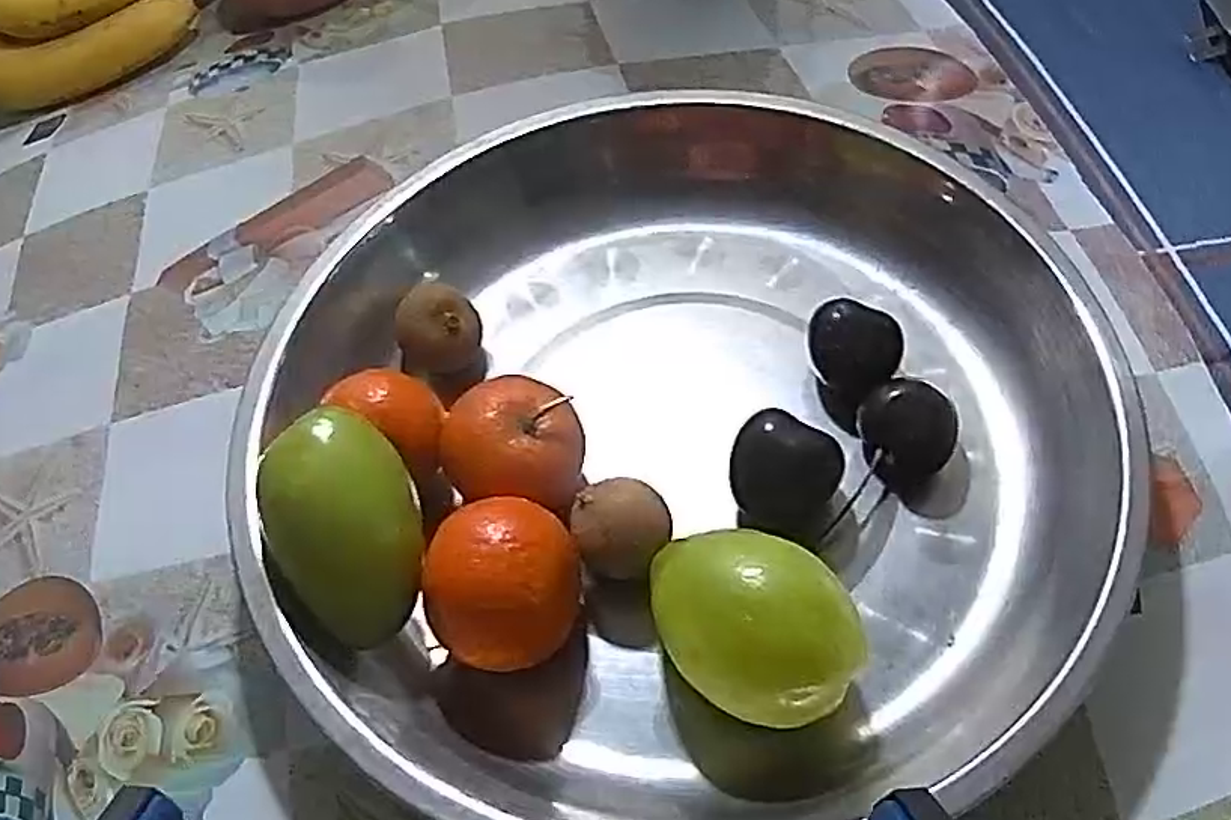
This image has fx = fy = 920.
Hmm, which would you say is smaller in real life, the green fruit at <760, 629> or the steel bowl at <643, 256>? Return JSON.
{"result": "green fruit"}
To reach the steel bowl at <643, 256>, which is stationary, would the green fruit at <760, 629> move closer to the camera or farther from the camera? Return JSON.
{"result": "farther"}
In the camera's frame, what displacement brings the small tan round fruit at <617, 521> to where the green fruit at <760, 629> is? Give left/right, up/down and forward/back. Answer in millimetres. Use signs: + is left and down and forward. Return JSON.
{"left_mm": -26, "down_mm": 23, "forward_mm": -30}
